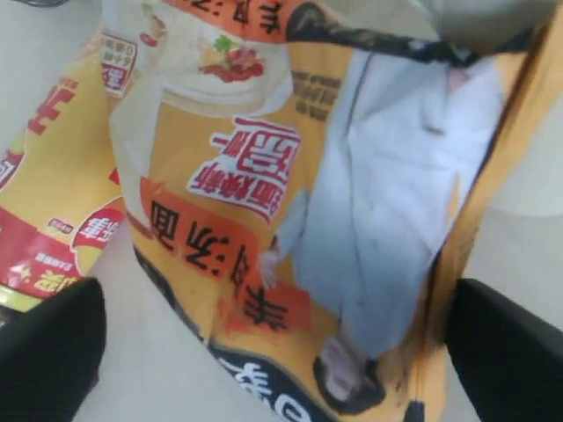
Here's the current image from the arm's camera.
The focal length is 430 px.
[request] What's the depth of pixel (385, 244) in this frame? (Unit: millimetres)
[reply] ~95 mm.
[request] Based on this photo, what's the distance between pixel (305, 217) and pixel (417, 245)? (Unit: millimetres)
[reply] ~27 mm.
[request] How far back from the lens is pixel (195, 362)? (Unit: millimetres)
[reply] ~203 mm.
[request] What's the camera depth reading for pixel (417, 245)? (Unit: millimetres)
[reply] ~93 mm.
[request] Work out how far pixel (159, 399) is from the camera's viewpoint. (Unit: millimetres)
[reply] ~203 mm.
